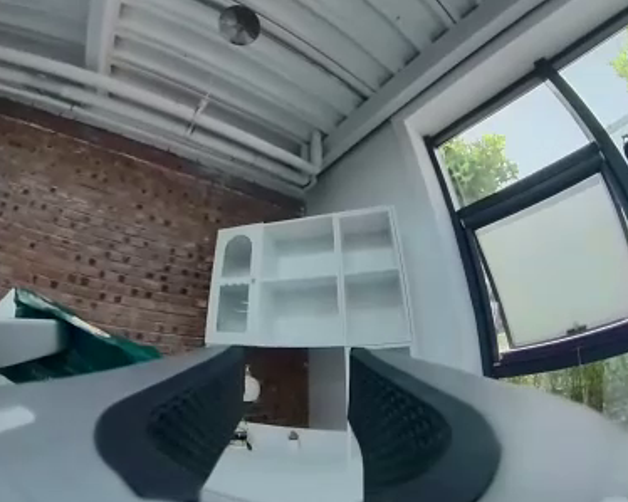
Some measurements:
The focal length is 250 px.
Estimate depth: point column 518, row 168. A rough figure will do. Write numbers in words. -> One hundred twenty-three centimetres
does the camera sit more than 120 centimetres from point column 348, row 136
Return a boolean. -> True
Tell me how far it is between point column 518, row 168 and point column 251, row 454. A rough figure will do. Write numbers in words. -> Two hundred eleven centimetres
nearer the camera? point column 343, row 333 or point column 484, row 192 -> Point column 343, row 333
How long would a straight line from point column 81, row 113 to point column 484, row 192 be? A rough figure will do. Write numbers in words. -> Two hundred sixty centimetres
